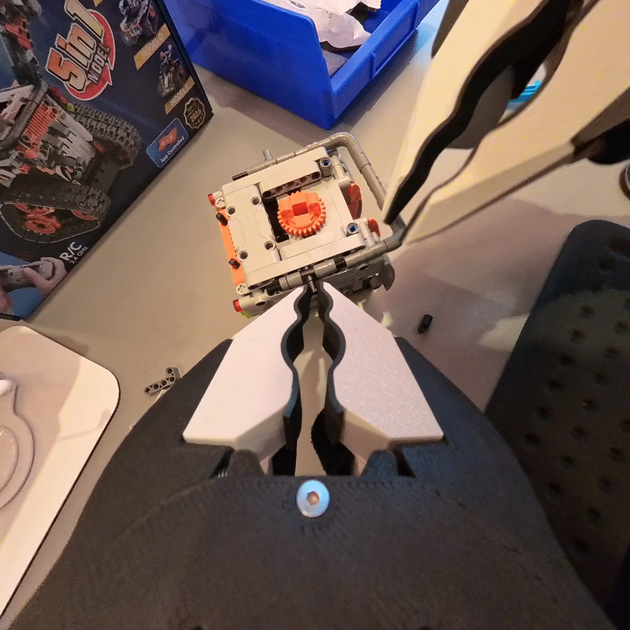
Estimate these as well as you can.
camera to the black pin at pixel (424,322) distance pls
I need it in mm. 226 millimeters
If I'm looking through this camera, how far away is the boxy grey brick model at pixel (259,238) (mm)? 154 millimeters
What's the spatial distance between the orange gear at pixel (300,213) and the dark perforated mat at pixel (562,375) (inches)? 9 inches
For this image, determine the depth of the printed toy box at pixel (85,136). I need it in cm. 24 centimeters
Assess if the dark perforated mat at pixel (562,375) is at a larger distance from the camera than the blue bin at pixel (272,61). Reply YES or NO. NO
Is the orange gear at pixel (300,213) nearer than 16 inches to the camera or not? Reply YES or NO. YES
